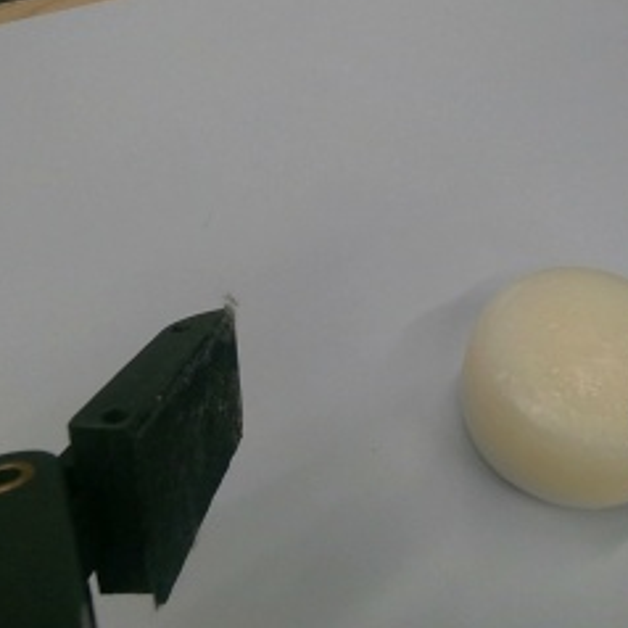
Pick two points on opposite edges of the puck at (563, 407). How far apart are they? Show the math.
Physical size ≈ 6.6 cm
Endpoints: (561, 267), (565, 505)
Size in the image = sqrt((565 - 561)^2 + (505 - 267)^2) = 238 px
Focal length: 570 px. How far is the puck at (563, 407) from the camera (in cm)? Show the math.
Depth = focal length * physical size / size in the image = 570 * 6.6 / 238 = 15.8 cm
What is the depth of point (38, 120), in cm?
25.5
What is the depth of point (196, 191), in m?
0.232
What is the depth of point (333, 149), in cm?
25.1
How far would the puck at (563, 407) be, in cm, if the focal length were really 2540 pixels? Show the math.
Depth = focal length * physical size / size in the image = 2540 * 6.6 / 238 = 70.4 cm
